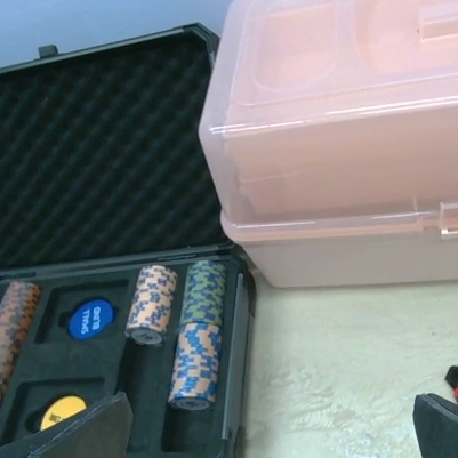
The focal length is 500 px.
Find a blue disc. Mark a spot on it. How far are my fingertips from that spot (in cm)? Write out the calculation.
Where the fingertips would meet: pixel (271, 402), depth ≈ 14.6 cm
Blue disc: pixel (94, 314), depth ≈ 51.4 cm
Ahead = object depth − fingertip depth = 51.4 − 14.6 = 36.8 cm
Right of the fingertips ≈ -19.0 cm
Down from the fingertips ≈ 0.0 cm
Straight-line distance = √(ahead² + right² + down²) = √(36.8² + (-19.0)² + 0.0²) = 41.4 cm
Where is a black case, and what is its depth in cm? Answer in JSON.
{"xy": [80, 202], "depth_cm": 52.8}
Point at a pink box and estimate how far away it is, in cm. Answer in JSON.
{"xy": [450, 139], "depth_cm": 33.9}
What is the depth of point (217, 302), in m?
0.457
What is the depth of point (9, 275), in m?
0.546
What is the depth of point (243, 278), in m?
0.479
